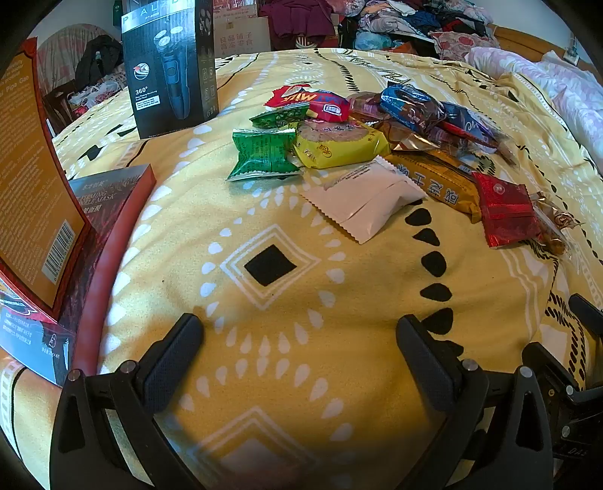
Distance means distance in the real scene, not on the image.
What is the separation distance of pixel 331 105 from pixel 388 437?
0.773 feet

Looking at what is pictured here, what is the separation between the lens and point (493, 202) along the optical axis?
0.123m

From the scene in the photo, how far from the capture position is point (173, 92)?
185 mm

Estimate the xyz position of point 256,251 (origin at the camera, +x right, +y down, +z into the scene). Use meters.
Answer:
(-0.022, 0.000, 0.113)

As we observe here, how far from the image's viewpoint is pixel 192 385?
73 millimetres

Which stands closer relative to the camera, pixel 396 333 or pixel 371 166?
pixel 396 333

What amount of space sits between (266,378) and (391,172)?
0.147 metres

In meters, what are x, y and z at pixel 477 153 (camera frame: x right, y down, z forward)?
(0.209, -0.115, 0.197)

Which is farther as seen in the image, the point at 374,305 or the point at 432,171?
the point at 432,171

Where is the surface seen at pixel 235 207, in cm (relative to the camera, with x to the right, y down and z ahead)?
(-3.8, -2.6, 13.1)

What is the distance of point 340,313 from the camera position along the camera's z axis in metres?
0.095

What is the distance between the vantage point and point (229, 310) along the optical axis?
0.094m

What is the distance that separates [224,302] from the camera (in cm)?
9.6

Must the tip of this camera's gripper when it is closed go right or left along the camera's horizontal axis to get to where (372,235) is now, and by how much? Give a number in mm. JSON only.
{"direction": "right", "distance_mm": 39}

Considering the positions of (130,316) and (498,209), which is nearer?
(130,316)

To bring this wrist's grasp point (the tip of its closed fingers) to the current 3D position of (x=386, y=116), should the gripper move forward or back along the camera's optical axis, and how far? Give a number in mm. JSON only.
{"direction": "forward", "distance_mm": 53}

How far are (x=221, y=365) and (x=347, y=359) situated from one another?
5.0 cm

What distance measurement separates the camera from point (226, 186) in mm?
143

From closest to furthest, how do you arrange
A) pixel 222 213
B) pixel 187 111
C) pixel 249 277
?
pixel 249 277 < pixel 222 213 < pixel 187 111

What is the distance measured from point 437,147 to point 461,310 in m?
0.127

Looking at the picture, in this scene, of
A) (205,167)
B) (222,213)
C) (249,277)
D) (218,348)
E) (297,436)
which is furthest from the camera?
(205,167)

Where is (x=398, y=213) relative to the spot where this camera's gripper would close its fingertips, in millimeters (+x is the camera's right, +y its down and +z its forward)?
(62, -59, 5)

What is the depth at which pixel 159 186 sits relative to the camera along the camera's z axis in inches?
5.84

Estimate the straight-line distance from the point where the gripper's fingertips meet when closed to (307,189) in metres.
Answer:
0.074

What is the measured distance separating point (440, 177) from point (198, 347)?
0.594 ft

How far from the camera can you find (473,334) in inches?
3.35

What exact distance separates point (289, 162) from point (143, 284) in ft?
0.379
